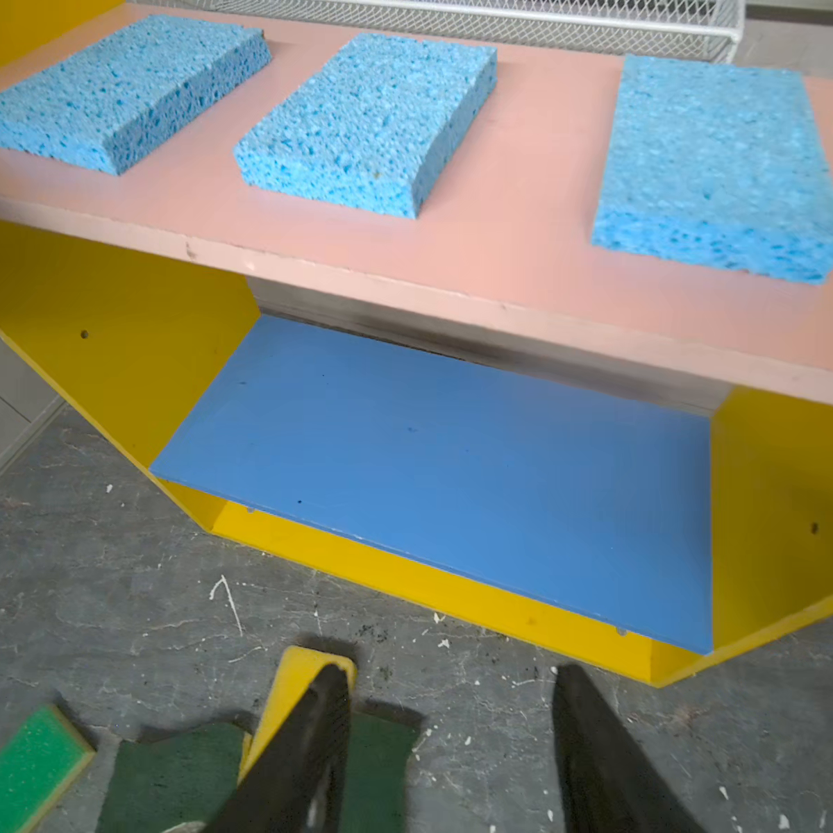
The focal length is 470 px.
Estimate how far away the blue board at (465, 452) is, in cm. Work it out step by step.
Actual size ≈ 19.4 cm
Edges: (429, 565), (492, 368)
Size in pixels = √((492 − 429)² + (565 − 368)²) = 207 px
Depth = focal length × actual size ÷ size in pixels = 470 × 19.4 ÷ 207 = 44.0 cm
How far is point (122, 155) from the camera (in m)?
0.197
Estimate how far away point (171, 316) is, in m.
0.417
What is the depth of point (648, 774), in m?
0.064
